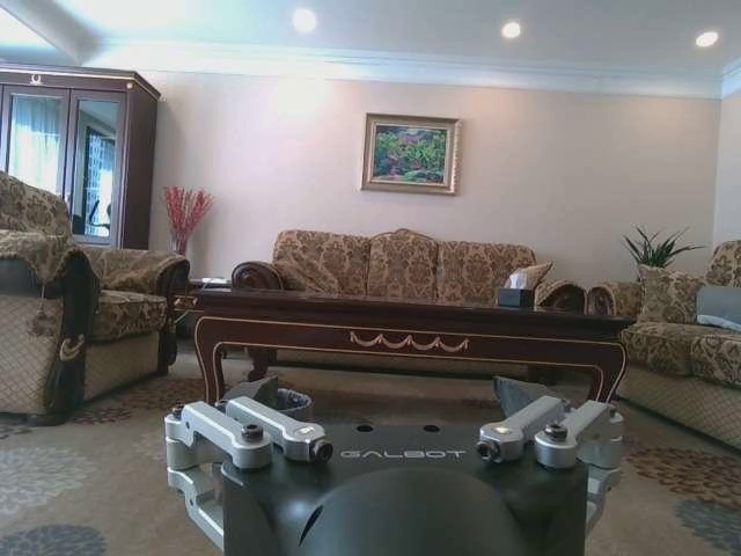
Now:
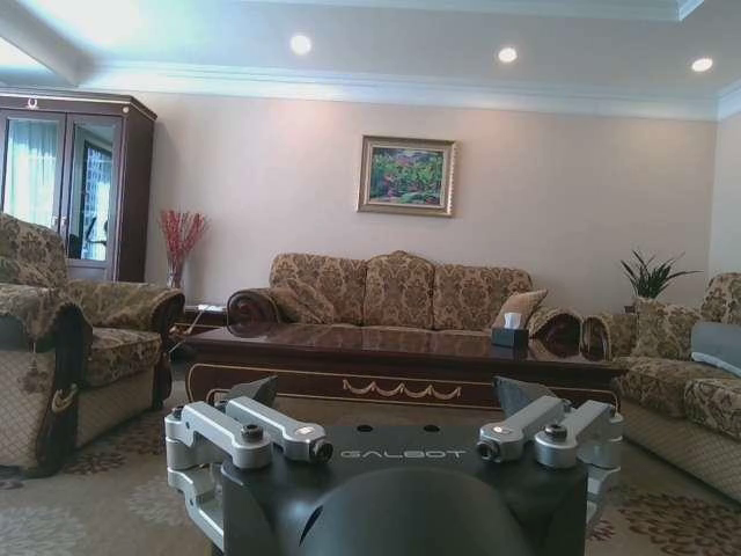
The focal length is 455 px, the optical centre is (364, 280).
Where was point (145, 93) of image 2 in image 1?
[148, 71]
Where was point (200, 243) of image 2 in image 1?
[204, 221]
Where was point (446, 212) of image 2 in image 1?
[449, 190]
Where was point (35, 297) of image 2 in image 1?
[43, 241]
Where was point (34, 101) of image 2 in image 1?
[37, 77]
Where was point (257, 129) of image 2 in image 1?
[261, 107]
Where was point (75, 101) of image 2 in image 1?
[79, 77]
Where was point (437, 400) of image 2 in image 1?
[444, 352]
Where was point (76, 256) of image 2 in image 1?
[80, 232]
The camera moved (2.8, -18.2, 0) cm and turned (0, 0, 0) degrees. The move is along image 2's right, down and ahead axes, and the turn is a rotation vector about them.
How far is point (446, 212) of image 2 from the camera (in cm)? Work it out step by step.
In image 1: (449, 190)
Lens distortion: small
Without the rotation = (449, 190) rotated by (0, 0, 0) degrees = (449, 190)
Shift in y = 190 − 212 = -22 px
Pixels from centre = 190 − 280 = -90 px
Depth = (focal length × move down − pixels from centre × move ahead) / shift = (455 × (-18.2) − (-90) × 0) / (-22) = (-8281 − 0) / (-22) = -8281 / (-22) = 376.4 cm
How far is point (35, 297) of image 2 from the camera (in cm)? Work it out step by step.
In image 1: (43, 241)
Lens distortion: small
Without the rotation = (43, 241) rotated by (0, 0, 0) degrees = (43, 241)
Shift in y = 241 − 297 = -56 px
Pixels from centre = 241 − 280 = -39 px
Depth = (focal length × move down − pixels from centre × move ahead) / shift = (455 × (-18.2) − (-39) × 0) / (-56) = (-8281 − 0) / (-56) = -8281 / (-56) = 147.9 cm
